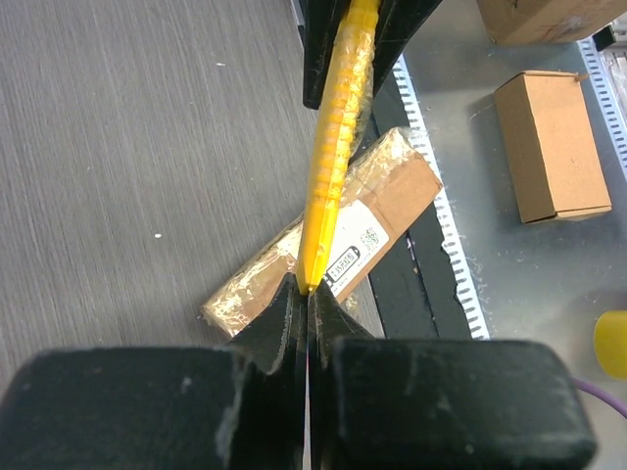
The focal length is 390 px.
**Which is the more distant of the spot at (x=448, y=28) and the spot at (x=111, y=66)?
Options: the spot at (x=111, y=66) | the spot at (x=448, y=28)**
the spot at (x=448, y=28)

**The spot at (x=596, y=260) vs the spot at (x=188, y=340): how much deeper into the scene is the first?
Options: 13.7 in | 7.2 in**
7.2 in

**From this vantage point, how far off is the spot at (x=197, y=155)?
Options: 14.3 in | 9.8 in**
14.3 in

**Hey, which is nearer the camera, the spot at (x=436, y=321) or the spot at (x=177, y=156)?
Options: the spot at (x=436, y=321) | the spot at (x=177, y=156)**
the spot at (x=177, y=156)

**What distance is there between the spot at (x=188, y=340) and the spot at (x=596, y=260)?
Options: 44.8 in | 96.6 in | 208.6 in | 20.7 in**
20.7 in

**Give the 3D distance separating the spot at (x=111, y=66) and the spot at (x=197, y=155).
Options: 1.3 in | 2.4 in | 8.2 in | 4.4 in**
4.4 in

